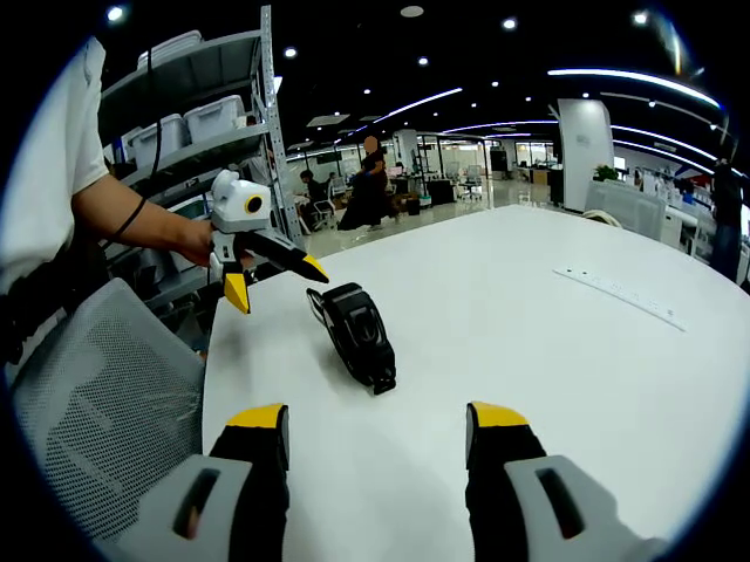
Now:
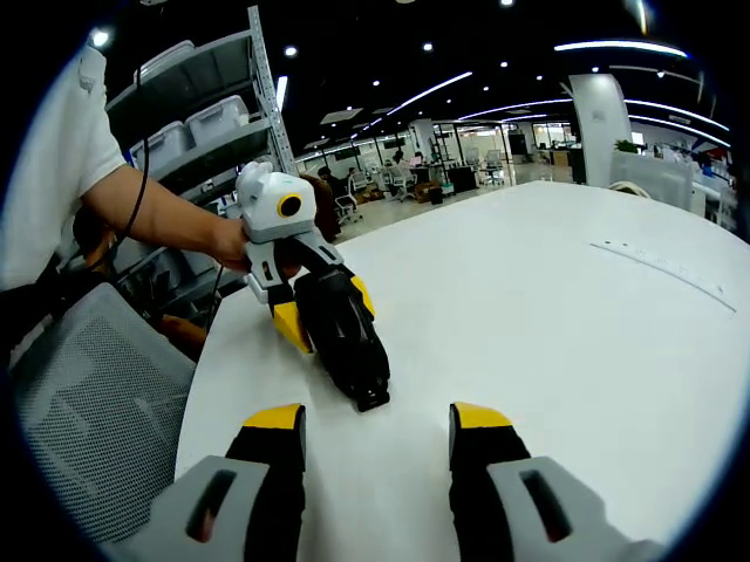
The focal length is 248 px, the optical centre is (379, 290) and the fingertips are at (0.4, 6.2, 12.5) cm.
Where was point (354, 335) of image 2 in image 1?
[373, 338]
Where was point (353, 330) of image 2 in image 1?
[373, 334]
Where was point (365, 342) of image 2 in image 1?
[379, 344]
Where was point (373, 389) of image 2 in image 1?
[384, 377]
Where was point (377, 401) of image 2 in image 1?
[388, 386]
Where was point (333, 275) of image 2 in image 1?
[356, 293]
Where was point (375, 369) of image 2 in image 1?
[385, 363]
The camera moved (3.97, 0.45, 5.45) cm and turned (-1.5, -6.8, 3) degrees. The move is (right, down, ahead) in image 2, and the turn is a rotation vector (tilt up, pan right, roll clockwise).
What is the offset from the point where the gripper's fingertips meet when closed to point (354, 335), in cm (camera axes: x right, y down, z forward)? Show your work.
Match in image 1: (373, 338)
Lens distortion: small
Corrected for the turn = (373, 338) rotated by (1.5, 6.8, -3) degrees = (405, 331)
Parallax in x = 405 − 354 = 51 px
Pixels from centre = 405 − 379 = 26 px
Depth = (focal length × move right − pixels from centre × move ahead) ÷ parallax = (248 × 3.97 − 26 × 5.45) ÷ 51 = (984.56 − 141.7) ÷ 51 = 842.86 ÷ 51 = 16.5 cm
Right of the camera = (x − centre x) × depth ÷ focal length = (354 − 379) × 16.5 ÷ 248 = -1.7 cm
Down from the camera = (y − centre y) × depth ÷ focal length = (335 − 290) × 16.5 ÷ 248 = 3.0 cm
Offset = (right, down, depth) − fingertips = (-1.7, 3.0, 16.5) − (0.4, 6.2, 12.5) = (-2.1, -3.2, 4.0) cm
If I closed now, would that point be between the fingertips? no
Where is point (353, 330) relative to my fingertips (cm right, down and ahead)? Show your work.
Match in image 1: (373, 334)
Lens distortion: small
Corrected for the turn = (373, 334) rotated by (1.5, 6.8, -3) degrees = (405, 327)
Parallax in x = 405 − 353 = 52 px
Pixels from centre = 405 − 379 = 26 px
Depth = (focal length × move right − pixels from centre × move ahead) ÷ parallax = (248 × 3.97 − 26 × 5.45) ÷ 52 = (984.56 − 141.7) ÷ 52 = 842.86 ÷ 52 = 16.2 cm
Right of the camera = (x − centre x) × depth ÷ focal length = (353 − 379) × 16.2 ÷ 248 = -1.7 cm
Down from the camera = (y − centre y) × depth ÷ focal length = (330 − 290) × 16.2 ÷ 248 = 2.6 cm
Offset = (right, down, depth) − fingertips = (-1.7, 2.6, 16.2) − (0.4, 6.2, 12.5) = (-2.1, -3.6, 3.7) cm
If I closed now, would that point be between the fingertips? no
